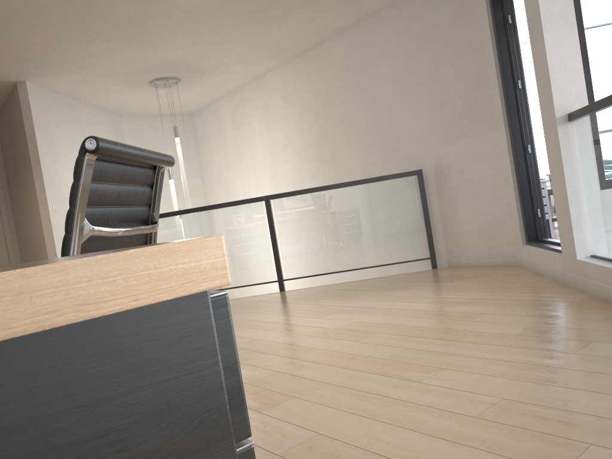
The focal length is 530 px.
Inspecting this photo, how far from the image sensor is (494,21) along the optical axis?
4.33 m

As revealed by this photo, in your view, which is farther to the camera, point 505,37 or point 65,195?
point 65,195

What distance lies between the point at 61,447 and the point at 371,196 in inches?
200

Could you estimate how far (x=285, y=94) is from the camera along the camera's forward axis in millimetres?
6857

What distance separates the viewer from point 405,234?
532 cm

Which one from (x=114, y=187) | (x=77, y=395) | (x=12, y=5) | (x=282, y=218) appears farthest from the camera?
(x=282, y=218)

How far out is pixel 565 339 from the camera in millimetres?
2399

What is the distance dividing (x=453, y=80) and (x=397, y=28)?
2.90 ft

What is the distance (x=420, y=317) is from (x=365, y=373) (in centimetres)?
103

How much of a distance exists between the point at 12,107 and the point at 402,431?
619 centimetres

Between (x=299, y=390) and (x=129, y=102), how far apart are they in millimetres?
6237

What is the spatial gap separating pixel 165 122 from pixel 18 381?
28.5 feet

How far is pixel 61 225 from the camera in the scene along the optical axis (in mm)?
6103

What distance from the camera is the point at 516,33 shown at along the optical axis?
4.31 metres

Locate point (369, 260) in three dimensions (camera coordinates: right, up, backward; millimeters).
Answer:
(645, -312, -5370)

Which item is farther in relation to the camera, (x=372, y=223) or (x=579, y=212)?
(x=372, y=223)

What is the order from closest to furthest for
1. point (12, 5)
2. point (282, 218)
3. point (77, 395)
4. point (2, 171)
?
point (77, 395) < point (12, 5) < point (282, 218) < point (2, 171)

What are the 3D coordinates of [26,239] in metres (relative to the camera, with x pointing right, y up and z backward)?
(-3.52, -0.13, -6.67)

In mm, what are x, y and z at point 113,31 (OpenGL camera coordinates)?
(-1783, 1827, -4902)

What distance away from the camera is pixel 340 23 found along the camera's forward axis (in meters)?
5.68

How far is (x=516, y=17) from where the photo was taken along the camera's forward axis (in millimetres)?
7479

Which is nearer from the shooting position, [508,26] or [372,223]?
[508,26]

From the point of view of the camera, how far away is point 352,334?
314 cm
